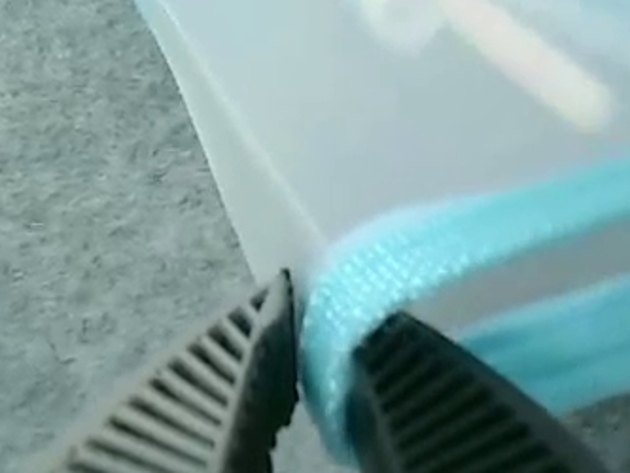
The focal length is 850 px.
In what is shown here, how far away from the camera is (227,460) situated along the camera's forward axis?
9.4 cm

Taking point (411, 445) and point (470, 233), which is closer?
point (411, 445)

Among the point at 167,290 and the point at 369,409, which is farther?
the point at 167,290

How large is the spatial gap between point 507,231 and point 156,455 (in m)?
0.06

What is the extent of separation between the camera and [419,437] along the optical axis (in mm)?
99

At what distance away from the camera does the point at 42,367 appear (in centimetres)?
22.8

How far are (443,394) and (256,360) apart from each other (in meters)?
0.02

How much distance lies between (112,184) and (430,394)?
0.552 ft

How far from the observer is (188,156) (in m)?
0.25

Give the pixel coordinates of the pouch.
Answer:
[585, 173]

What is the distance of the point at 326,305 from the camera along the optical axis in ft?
0.40

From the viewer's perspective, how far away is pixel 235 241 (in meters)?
0.23

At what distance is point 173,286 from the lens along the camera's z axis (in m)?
0.23

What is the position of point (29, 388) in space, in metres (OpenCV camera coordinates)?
(-0.071, 0.037, 0.226)

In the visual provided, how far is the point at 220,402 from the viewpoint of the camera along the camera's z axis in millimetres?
103

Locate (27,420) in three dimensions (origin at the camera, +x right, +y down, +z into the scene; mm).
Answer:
(-70, 44, 222)

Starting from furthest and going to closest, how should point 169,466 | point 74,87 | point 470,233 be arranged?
point 74,87 → point 470,233 → point 169,466
